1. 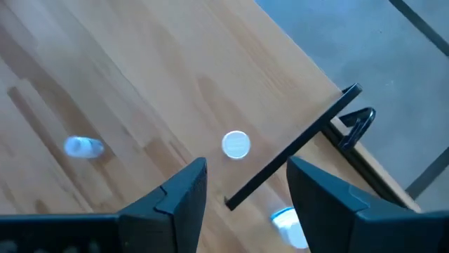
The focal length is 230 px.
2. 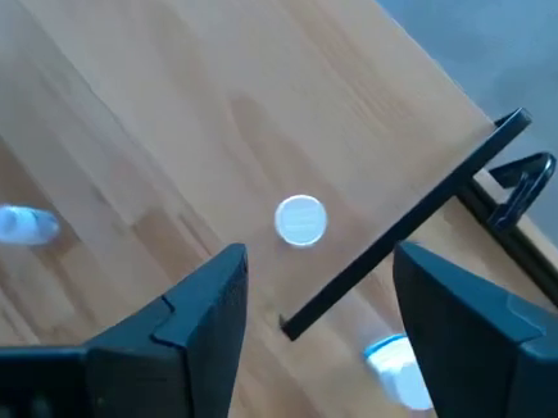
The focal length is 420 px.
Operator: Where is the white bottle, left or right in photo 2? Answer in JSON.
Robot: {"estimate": "left"}
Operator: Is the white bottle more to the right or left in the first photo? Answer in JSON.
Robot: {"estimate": "left"}
